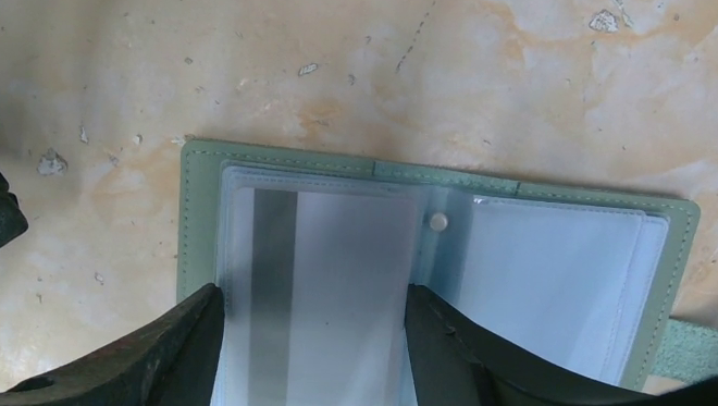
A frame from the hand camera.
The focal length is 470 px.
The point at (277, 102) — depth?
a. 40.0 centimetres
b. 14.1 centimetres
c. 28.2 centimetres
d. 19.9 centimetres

b. 14.1 centimetres

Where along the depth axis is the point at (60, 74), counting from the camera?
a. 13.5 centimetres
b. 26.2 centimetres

a. 13.5 centimetres

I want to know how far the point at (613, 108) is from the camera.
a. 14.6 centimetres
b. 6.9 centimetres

a. 14.6 centimetres

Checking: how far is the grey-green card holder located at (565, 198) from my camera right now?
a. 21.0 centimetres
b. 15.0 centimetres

b. 15.0 centimetres

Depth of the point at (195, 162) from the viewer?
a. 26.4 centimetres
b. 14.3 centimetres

b. 14.3 centimetres

